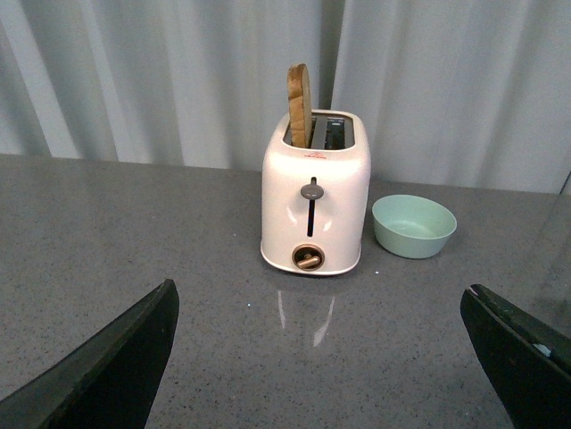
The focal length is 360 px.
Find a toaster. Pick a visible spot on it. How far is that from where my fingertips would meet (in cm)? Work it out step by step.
Where the fingertips would meet: at (316, 294), depth ~ 10.2 cm
Toaster: at (316, 185), depth ~ 37.1 cm
Ahead = object depth - fingertip depth = 37.1 - 10.2 = 26.9 cm
Right of the fingertips ~ 2.3 cm
Down from the fingertips ~ -5.7 cm
Total distance = sqrt(ahead**2 + right**2 + down**2) = sqrt(26.9**2 + 2.3**2 + (-5.7)**2) = 27.6 cm
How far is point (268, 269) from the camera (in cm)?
47.5
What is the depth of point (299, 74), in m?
0.416
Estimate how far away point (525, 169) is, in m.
0.666
